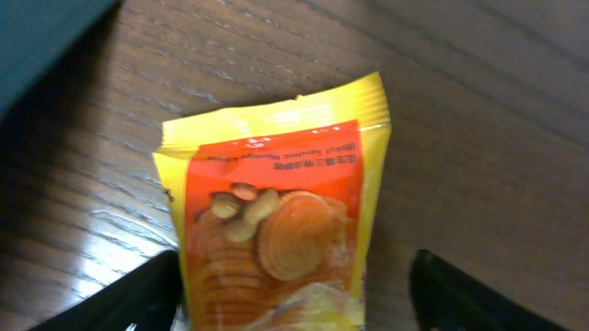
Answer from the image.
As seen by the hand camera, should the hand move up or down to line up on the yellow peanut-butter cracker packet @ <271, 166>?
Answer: I'd say up.
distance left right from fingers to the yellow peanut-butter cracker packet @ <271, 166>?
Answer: From here, 0.5 centimetres left.
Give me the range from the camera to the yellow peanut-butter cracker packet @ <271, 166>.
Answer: Somewhere near 7.5 centimetres.
